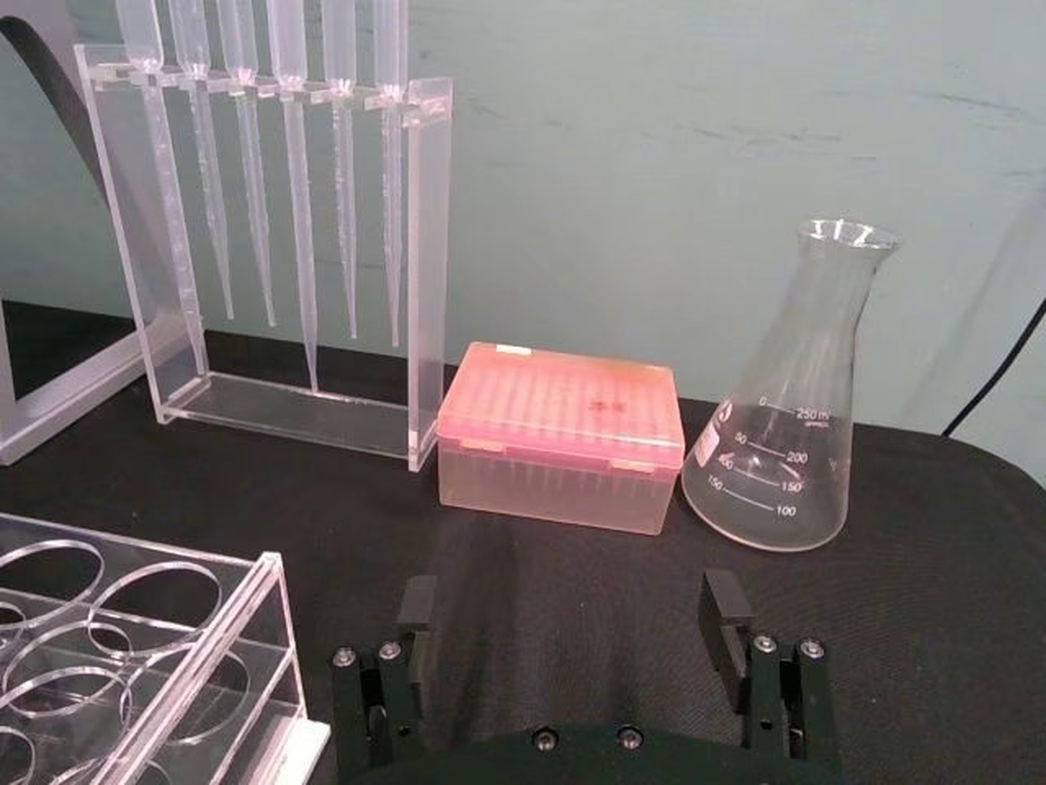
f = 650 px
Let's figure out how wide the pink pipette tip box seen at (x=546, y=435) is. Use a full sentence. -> The pink pipette tip box seen at (x=546, y=435) measures 11.5 cm across.
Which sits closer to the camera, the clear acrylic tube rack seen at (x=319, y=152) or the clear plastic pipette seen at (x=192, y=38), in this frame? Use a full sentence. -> Depth-wise, of the clear acrylic tube rack seen at (x=319, y=152) and the clear plastic pipette seen at (x=192, y=38), the nearer is the clear plastic pipette.
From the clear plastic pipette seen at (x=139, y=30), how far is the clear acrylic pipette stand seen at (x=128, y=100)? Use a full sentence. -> Measured point to point, the clear plastic pipette seen at (x=139, y=30) and the clear acrylic pipette stand seen at (x=128, y=100) are 3.0 cm apart.
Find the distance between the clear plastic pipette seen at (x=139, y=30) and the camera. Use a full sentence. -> Relative to the camera, the clear plastic pipette seen at (x=139, y=30) sits at a depth of 27.8 cm.
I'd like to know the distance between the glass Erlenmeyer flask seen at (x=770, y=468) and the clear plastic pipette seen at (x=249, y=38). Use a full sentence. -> The direct distance between the glass Erlenmeyer flask seen at (x=770, y=468) and the clear plastic pipette seen at (x=249, y=38) works out to 30.3 cm.
